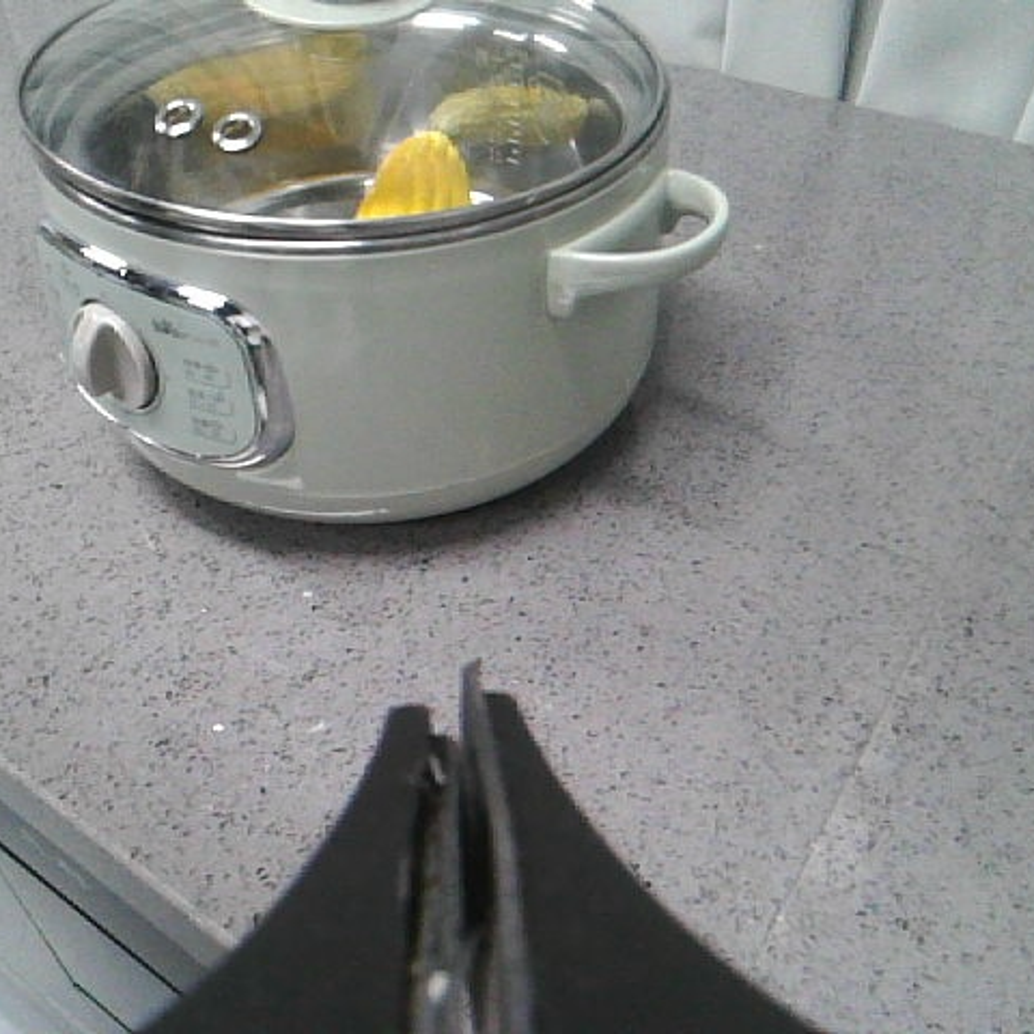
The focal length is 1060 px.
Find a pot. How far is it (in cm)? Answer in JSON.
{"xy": [358, 259], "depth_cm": 32.0}
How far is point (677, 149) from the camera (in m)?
0.653
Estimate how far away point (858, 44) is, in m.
0.674
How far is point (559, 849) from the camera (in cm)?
8.2
